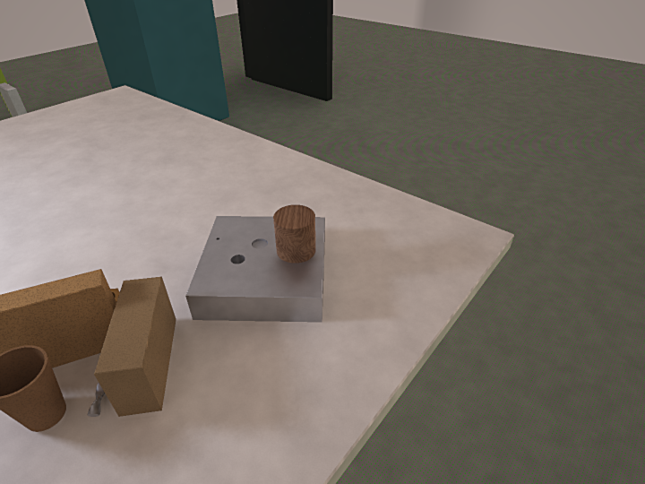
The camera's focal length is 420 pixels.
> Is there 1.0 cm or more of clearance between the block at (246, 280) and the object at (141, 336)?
yep
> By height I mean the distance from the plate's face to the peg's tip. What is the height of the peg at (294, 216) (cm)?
5.5
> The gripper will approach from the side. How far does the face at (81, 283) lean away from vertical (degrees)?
90
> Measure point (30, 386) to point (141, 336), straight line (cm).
9.7
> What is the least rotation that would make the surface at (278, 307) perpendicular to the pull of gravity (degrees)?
90
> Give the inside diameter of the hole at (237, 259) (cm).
1.9
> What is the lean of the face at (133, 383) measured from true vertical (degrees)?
0
